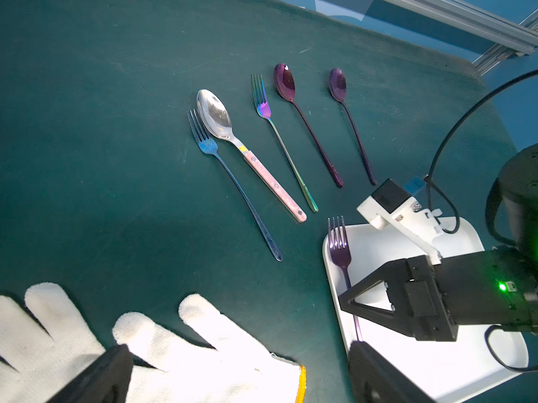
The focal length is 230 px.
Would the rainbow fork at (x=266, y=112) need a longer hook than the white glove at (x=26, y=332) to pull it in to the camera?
yes
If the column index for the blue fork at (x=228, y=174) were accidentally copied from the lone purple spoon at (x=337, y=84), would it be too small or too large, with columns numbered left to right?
too large
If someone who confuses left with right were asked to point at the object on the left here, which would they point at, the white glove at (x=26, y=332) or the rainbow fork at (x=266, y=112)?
the rainbow fork
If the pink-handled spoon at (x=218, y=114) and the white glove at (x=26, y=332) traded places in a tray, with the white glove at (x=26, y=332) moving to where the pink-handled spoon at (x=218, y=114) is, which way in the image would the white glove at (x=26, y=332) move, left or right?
right
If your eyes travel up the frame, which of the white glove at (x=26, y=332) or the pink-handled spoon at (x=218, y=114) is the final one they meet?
the pink-handled spoon
